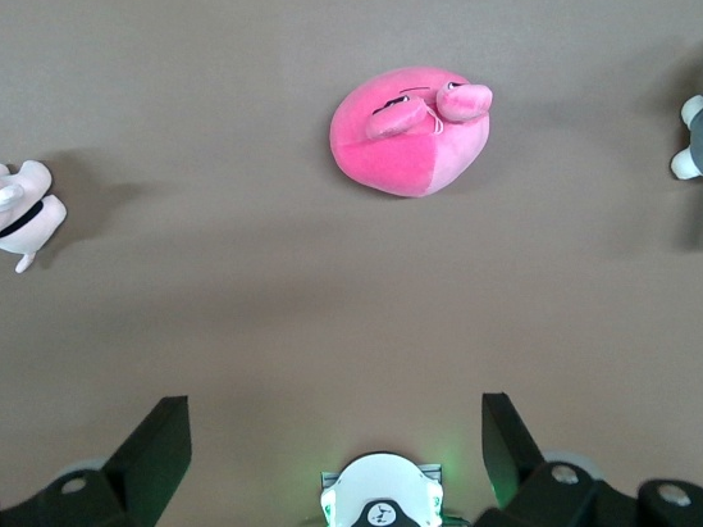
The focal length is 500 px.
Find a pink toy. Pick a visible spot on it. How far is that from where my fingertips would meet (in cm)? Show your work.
Where the fingertips would meet: pixel (336, 401), depth ≈ 16.4 cm
Pink toy: pixel (410, 128), depth ≈ 50.8 cm
Ahead = object depth - fingertip depth = 50.8 - 16.4 = 34.4 cm
Right of the fingertips ≈ 5.3 cm
Down from the fingertips ≈ -15.4 cm
Total distance = √(ahead² + right² + down²) = √(34.4² + 5.3² + (-15.4)²) = 38.1 cm
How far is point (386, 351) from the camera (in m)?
0.72
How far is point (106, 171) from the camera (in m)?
0.67
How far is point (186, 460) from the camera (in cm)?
15.1
